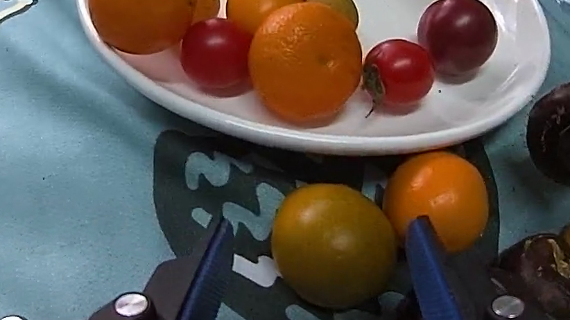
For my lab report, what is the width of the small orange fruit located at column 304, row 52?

1.7 inches

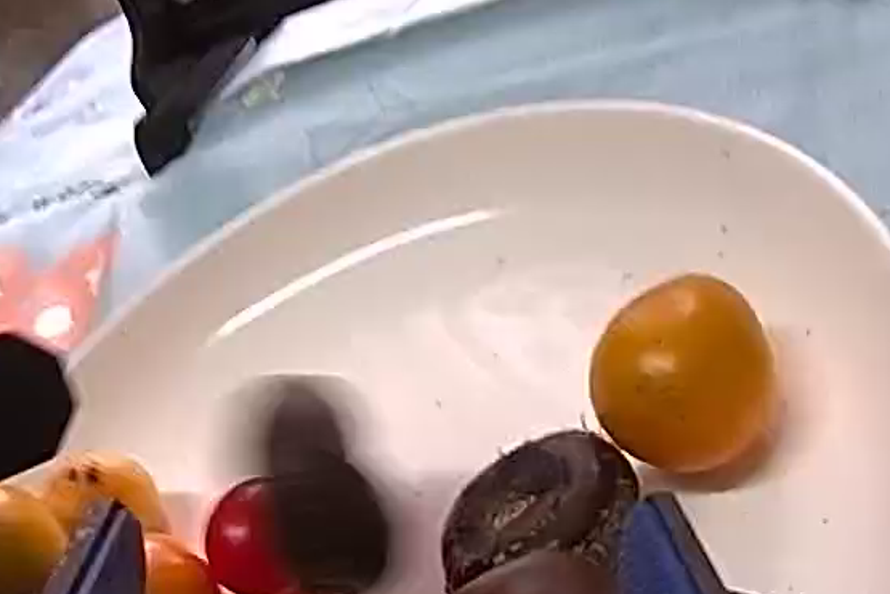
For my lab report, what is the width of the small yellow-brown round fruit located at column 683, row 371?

1.4 inches

